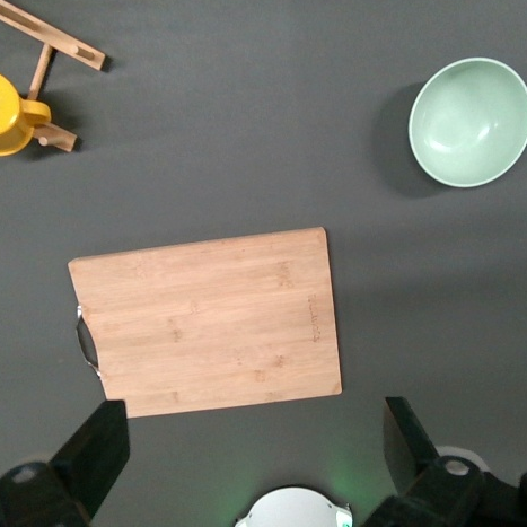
The axial distance from the jaws to the cutting board near (209, 324) is 41.3 centimetres.
To center on the cutting board near (209, 324), the arm must translate left.
